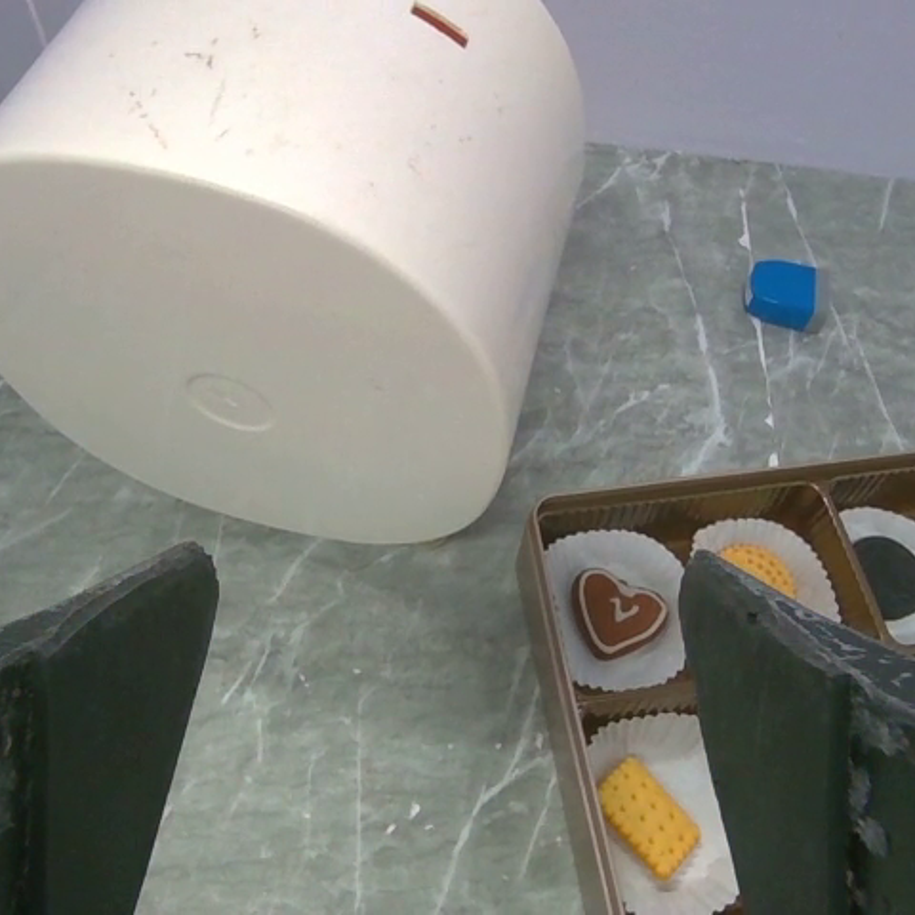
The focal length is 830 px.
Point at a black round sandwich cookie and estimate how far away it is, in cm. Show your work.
Pixel: (893, 570)
Edges: (877, 535), (912, 612)
Apparent size = √((912 − 877)² + (612 − 535)²) = 85 px
True size ≈ 4.4 cm
Distance = focal length × true size / apparent size = 830 × 4.4 / 85 = 43.0 cm
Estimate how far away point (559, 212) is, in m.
0.350
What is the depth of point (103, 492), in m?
0.451
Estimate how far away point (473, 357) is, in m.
0.273
